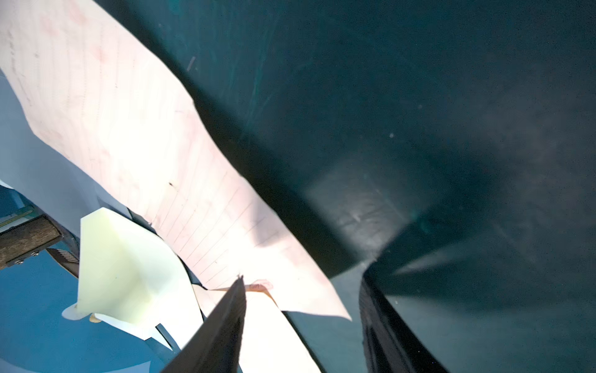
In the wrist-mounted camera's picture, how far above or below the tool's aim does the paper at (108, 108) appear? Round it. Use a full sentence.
To bring the jaws onto the paper at (108, 108) vertically in the wrist view, the gripper should travel 7 centimetres up.
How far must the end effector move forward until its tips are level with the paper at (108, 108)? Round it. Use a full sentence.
The gripper's remaining advance to be level with the paper at (108, 108) is 6 centimetres.
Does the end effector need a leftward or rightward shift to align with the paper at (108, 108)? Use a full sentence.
The lateral correction needed for the paper at (108, 108) is to the left.
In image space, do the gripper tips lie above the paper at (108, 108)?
No.
